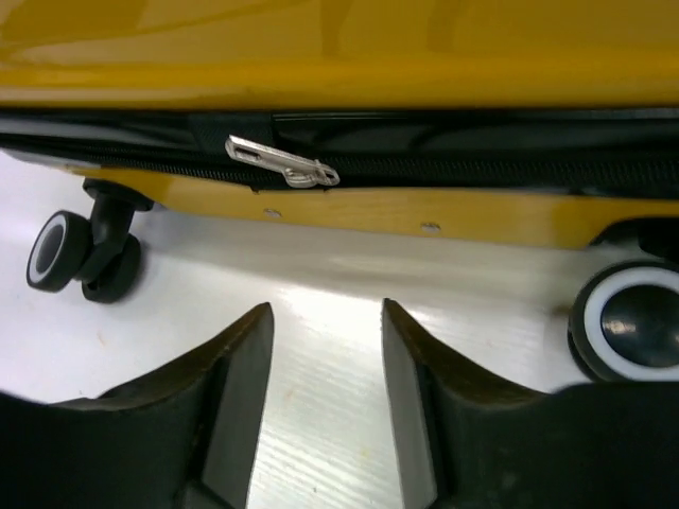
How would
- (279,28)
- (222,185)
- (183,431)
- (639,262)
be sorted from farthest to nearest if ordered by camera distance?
1. (222,185)
2. (639,262)
3. (279,28)
4. (183,431)

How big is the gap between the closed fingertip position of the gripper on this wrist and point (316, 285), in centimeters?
11.5

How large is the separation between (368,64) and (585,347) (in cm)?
13.8

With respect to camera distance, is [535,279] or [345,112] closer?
[345,112]

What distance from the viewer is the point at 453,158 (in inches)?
5.06

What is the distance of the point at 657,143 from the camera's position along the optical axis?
10.7 centimetres

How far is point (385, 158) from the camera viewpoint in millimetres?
135

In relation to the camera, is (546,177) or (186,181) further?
(186,181)

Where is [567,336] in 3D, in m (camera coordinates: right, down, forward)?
(0.113, 0.040, 0.208)

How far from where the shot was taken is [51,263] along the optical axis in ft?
0.862

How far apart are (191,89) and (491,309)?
0.181 m

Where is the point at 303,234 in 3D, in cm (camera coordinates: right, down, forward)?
(-2.5, -1.5, 27.7)

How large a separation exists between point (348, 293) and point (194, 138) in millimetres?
138

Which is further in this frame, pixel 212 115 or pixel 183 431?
pixel 212 115

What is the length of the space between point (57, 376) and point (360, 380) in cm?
22.7

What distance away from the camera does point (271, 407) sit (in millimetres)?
249

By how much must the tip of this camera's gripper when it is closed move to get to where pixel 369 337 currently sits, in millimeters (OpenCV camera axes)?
(22, 27, 95)

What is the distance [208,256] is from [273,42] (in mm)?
201

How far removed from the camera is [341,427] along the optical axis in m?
0.234

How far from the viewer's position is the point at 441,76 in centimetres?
10.8

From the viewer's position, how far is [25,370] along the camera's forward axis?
31.3 cm

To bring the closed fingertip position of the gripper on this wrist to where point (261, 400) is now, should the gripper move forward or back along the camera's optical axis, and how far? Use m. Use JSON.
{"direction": "back", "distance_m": 0.030}

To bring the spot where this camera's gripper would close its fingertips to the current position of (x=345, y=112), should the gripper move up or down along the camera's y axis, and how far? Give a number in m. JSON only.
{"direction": "up", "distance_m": 0.062}

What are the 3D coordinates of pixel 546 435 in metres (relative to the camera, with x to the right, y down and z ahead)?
(0.017, 0.014, 0.033)

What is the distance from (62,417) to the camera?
4.0cm

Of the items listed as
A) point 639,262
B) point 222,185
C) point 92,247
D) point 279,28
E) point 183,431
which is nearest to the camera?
point 183,431

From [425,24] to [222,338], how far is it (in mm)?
94
